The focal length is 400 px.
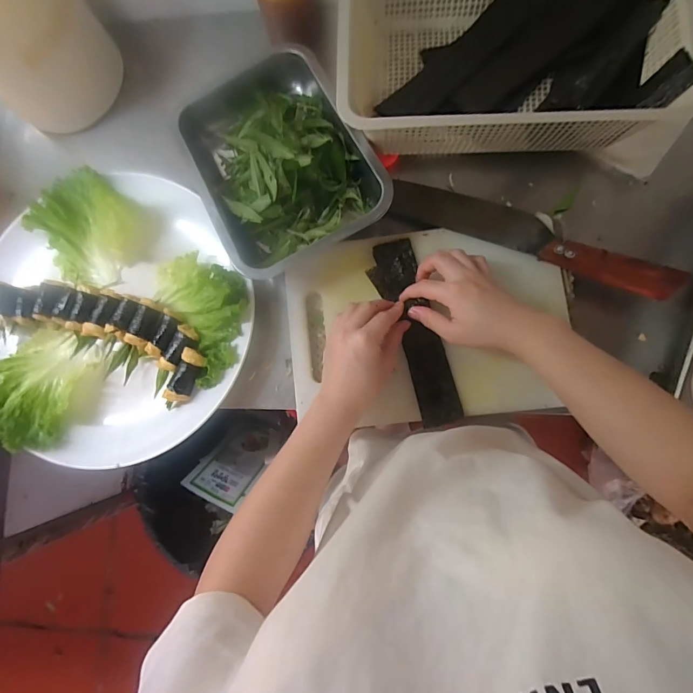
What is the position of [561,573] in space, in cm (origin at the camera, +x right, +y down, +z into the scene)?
(9.8, 10.4, 18.2)

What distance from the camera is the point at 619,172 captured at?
45.4cm

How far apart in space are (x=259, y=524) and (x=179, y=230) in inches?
14.57

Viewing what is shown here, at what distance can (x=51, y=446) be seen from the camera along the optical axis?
0.452 m

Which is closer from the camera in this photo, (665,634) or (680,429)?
(665,634)

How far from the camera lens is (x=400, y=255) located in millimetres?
453

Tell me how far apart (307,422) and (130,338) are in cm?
23.9

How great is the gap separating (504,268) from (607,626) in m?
0.351

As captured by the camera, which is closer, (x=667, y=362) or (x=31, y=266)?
(x=667, y=362)

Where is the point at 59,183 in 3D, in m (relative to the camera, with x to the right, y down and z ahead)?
(-0.343, -0.195, 0.475)

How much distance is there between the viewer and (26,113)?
0.491 m

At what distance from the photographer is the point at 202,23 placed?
21.57 inches

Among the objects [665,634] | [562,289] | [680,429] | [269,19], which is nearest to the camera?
[665,634]

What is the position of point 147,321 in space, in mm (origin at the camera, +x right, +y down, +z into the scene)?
(-234, -29, 467)

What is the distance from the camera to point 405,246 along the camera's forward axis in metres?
0.455

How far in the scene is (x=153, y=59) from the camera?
0.533m

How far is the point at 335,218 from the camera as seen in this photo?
463 mm

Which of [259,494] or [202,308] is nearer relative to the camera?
[259,494]

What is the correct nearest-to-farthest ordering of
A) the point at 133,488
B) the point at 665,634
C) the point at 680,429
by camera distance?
the point at 665,634 < the point at 680,429 < the point at 133,488

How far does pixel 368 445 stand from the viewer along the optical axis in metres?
0.461

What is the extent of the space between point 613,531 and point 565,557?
28 mm

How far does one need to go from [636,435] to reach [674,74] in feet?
1.120

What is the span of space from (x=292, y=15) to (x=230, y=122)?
141 millimetres
